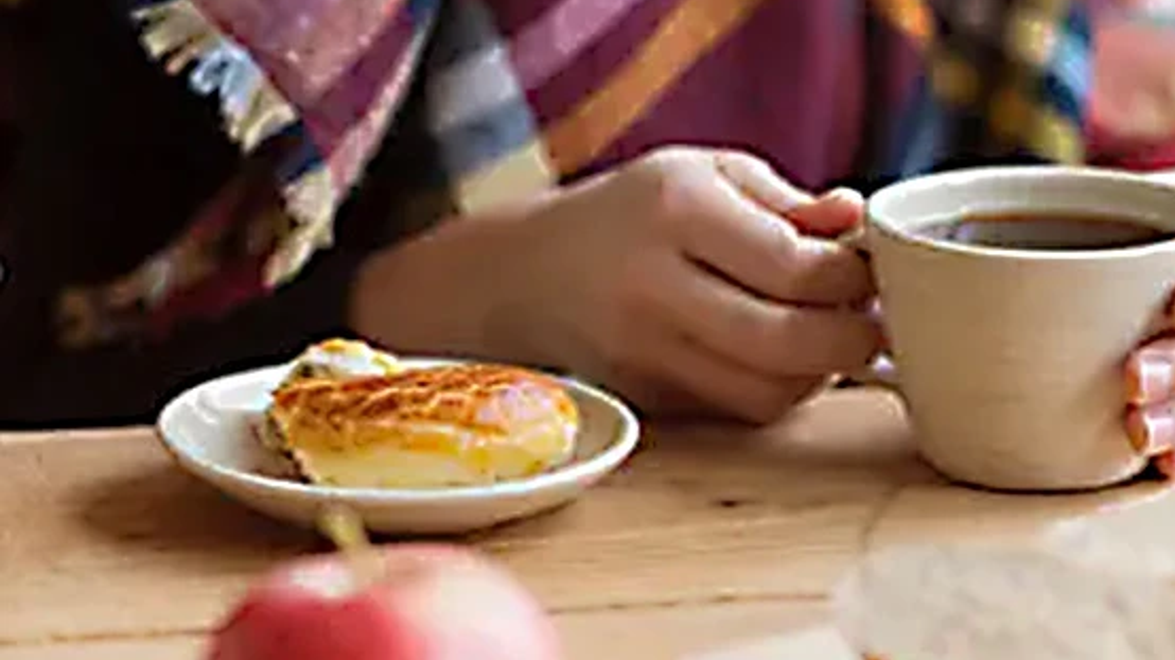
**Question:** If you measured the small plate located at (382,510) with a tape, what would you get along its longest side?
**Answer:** 0.12 m

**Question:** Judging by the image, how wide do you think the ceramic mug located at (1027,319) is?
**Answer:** 0.09 m

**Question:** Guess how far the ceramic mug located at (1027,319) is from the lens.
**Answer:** 1.26 m

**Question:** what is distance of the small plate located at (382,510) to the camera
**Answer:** 1.23 m

